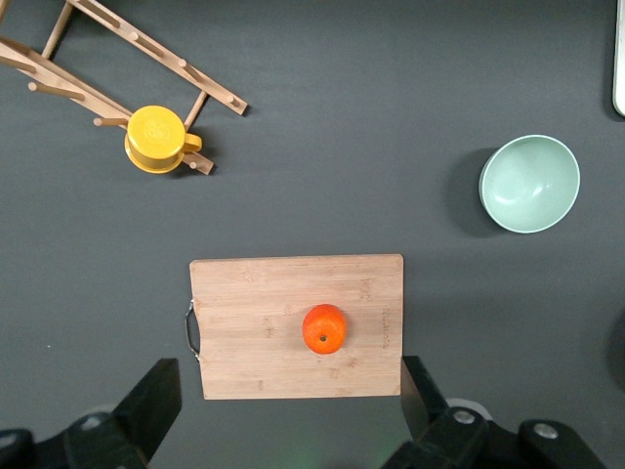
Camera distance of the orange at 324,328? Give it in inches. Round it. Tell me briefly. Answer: Along the camera's viewing axis, the orange at 324,328 is 21 in out.
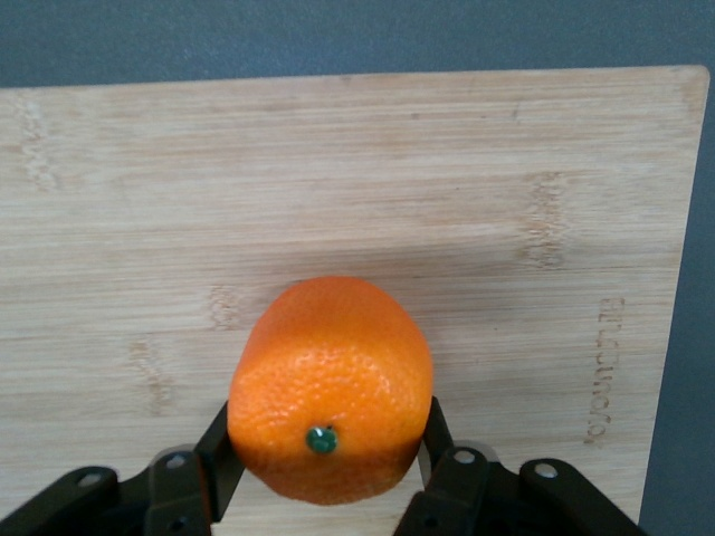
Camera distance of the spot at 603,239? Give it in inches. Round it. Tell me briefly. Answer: Along the camera's viewing axis, the spot at 603,239 is 6 in out.
